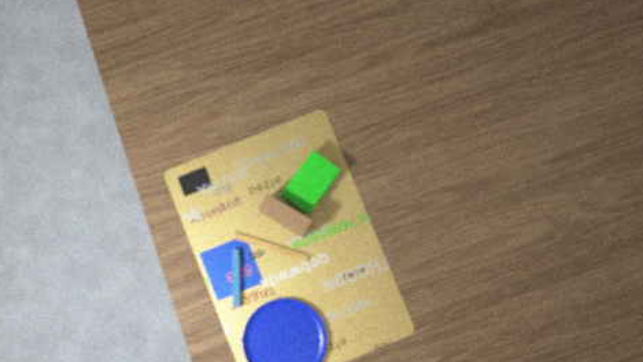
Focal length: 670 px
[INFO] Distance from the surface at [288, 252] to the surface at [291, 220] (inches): 3
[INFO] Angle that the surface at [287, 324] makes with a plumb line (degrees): 90
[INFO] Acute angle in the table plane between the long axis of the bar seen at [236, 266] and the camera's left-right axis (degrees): 89
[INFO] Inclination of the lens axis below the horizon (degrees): 82
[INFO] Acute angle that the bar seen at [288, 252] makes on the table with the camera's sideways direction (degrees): 17
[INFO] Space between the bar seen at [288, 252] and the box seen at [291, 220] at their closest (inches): 1
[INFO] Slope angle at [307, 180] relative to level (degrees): 0
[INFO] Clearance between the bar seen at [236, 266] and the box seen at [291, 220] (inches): 3
